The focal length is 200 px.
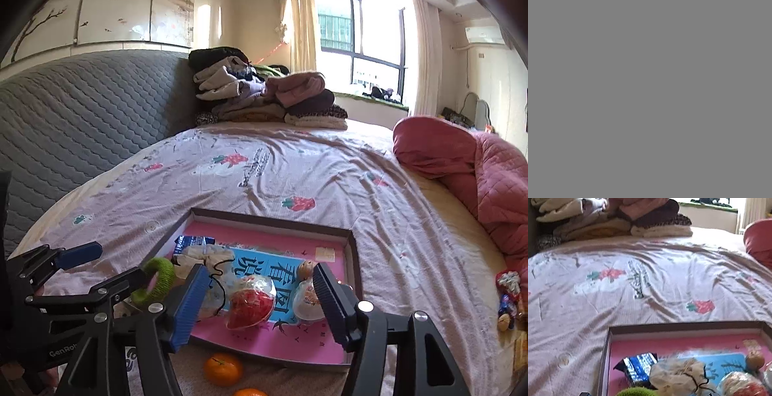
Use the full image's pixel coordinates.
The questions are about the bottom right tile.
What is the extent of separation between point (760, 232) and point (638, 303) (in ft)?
2.340

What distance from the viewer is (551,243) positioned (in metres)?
1.122

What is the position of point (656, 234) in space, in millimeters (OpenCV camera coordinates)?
(38, -381, 1163)

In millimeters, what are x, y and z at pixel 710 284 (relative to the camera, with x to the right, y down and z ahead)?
(170, -39, 550)

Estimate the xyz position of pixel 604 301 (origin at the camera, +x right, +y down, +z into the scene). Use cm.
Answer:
(-10.6, 0.8, 45.9)

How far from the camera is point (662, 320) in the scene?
40.2cm

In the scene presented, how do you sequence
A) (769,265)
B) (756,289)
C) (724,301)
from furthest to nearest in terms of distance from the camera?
(769,265) → (756,289) → (724,301)

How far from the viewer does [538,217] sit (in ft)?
3.454

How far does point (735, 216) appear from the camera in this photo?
273.1 centimetres

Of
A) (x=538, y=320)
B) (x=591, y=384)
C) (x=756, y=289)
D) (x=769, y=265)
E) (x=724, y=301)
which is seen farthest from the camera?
(x=769, y=265)

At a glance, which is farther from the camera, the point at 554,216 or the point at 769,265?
the point at 554,216

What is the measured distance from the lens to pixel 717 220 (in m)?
2.755

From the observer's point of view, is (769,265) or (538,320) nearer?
(538,320)

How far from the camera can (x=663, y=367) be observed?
226 mm

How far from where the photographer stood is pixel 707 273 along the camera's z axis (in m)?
0.620

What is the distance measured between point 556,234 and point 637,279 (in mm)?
892

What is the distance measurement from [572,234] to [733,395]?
4.086ft

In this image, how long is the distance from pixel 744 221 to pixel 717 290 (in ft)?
8.784

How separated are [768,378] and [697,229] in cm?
149.5

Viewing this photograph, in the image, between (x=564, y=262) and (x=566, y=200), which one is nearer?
(x=564, y=262)

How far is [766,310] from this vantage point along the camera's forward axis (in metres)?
0.447

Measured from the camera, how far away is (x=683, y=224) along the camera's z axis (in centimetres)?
124.0

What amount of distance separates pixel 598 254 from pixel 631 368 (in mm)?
616
